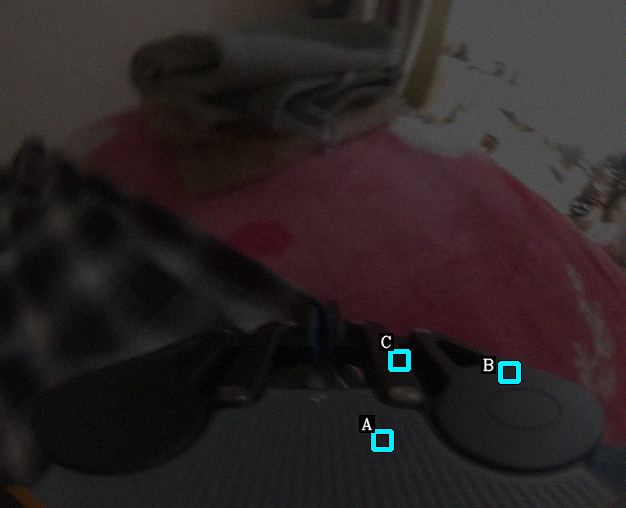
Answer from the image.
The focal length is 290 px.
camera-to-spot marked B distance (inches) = 2.4
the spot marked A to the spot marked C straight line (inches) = 1.2
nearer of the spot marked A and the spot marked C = spot marked A
